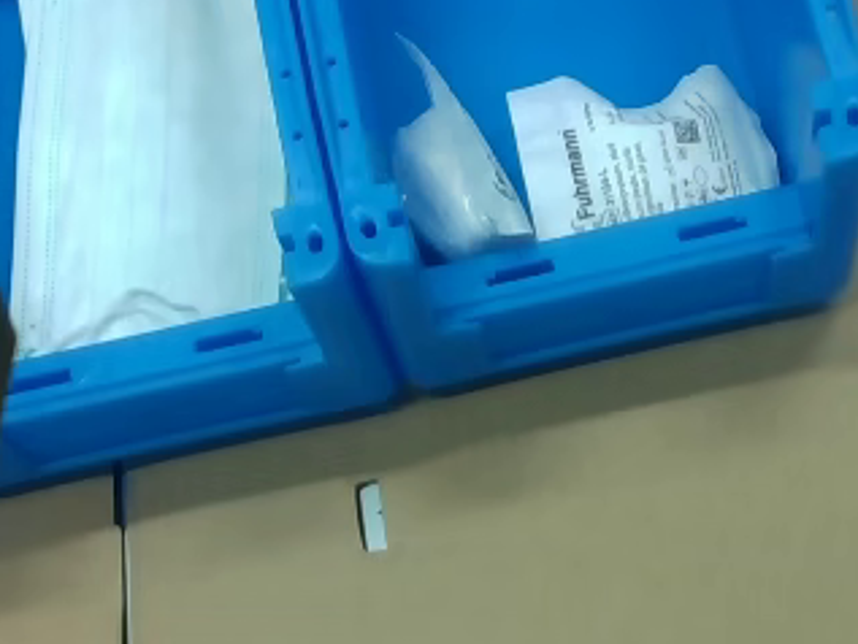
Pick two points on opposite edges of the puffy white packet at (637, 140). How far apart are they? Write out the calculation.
Physical size ≈ 7.8 cm
Edge pixels: (524, 166), (756, 114)
Size in the image = √((756 − 524)² + (166 − 114)²) = 238 px
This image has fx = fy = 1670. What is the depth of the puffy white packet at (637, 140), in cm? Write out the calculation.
Distance from the camera = focal length × physical size / size in the image = 1670 × 7.8 / 238 = 54.7 cm
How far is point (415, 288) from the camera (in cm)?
47.6
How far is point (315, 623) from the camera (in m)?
0.524
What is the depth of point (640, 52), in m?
0.589
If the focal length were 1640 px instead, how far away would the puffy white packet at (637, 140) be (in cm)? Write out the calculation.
Distance from the camera = focal length × physical size / size in the image = 1640 × 7.8 / 238 = 53.7 cm
